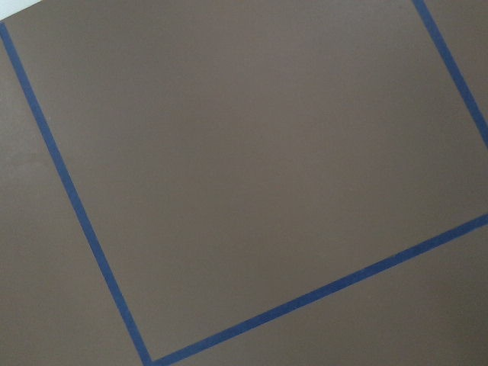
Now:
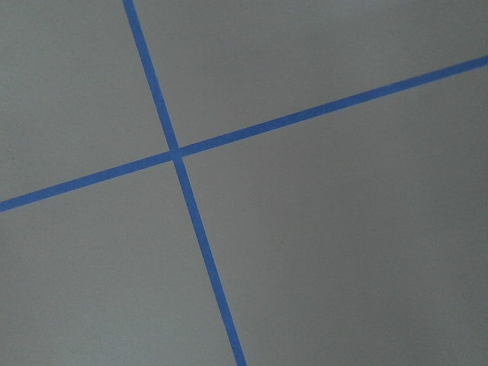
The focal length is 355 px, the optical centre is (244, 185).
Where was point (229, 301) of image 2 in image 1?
out of view
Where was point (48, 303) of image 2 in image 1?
out of view
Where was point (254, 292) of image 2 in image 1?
out of view
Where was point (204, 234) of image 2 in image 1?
out of view
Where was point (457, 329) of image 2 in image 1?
out of view
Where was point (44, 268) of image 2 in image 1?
out of view
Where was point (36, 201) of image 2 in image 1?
out of view
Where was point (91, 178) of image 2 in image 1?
out of view
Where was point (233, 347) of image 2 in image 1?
out of view
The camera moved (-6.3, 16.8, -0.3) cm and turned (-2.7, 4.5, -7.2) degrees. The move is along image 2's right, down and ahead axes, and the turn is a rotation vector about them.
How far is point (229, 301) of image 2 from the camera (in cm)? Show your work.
Same point in image 1: out of view, so can't triangulate
Estimated depth: about 36.8 cm
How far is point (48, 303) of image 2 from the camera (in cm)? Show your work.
Same point in image 1: out of view, so can't triangulate
Estimated depth: about 36.0 cm
